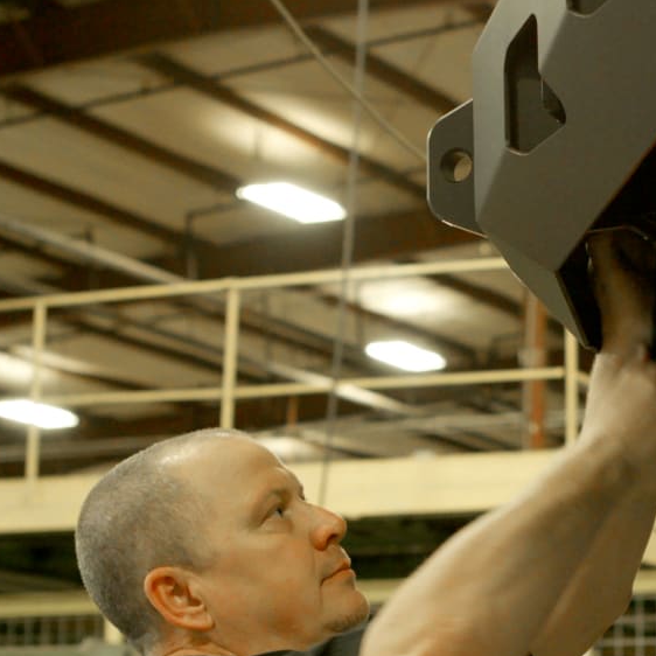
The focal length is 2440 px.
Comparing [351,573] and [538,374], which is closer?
[351,573]

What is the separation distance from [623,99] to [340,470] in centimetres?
1178

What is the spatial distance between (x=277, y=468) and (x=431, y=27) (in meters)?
14.1

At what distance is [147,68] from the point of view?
59.6 feet

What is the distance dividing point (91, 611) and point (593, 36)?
39.8ft

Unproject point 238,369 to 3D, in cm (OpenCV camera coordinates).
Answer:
(-100, 46, 2733)

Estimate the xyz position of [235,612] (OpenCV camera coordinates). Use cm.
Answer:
(-11, 32, 277)

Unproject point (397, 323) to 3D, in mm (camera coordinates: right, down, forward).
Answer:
(727, -43, 25589)

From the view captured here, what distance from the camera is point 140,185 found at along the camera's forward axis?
824 inches

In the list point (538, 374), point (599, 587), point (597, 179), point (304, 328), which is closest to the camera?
point (597, 179)

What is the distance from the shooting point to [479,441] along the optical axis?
3102 cm

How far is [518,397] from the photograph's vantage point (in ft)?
96.6

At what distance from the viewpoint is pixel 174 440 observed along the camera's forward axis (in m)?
2.94

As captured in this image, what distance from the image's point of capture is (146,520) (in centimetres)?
285

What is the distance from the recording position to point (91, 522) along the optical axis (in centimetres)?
295

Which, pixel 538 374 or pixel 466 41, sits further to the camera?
pixel 466 41

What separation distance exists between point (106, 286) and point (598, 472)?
21.7 meters

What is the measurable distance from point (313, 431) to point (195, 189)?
24.7ft

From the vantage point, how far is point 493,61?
6.60ft

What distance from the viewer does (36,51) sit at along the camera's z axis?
1726 centimetres

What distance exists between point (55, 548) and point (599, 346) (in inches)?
588

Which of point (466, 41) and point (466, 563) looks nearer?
point (466, 563)

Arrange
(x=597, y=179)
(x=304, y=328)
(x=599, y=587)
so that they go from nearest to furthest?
1. (x=597, y=179)
2. (x=599, y=587)
3. (x=304, y=328)
